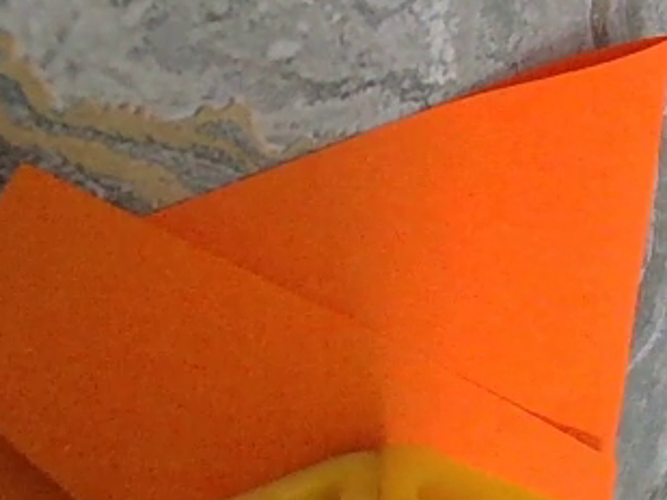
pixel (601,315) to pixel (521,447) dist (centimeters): 2
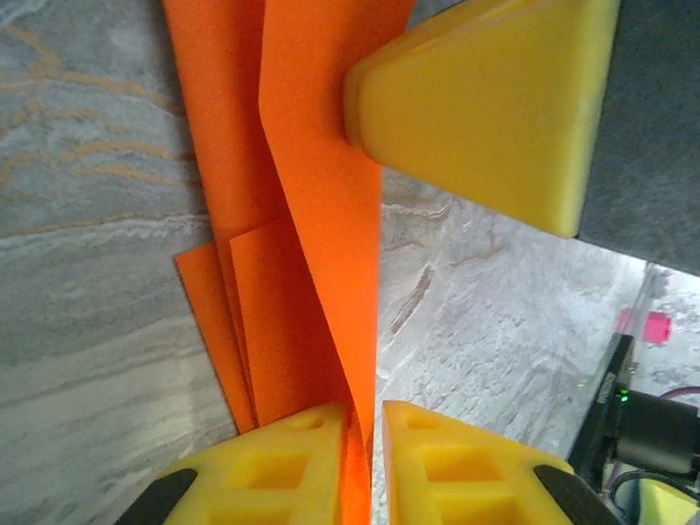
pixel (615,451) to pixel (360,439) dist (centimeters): 36
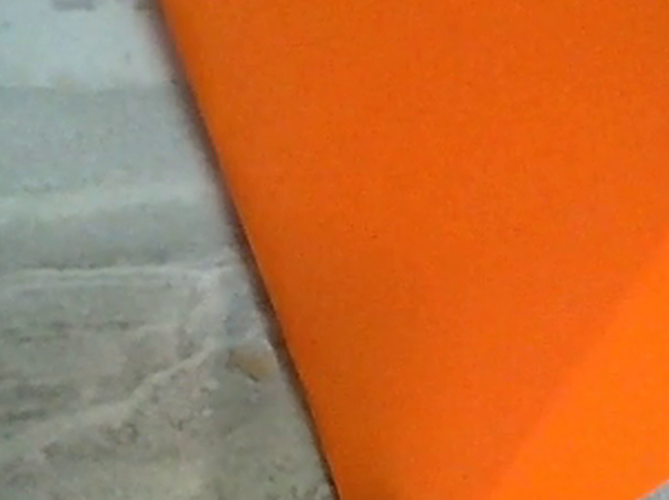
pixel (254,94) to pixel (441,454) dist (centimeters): 4
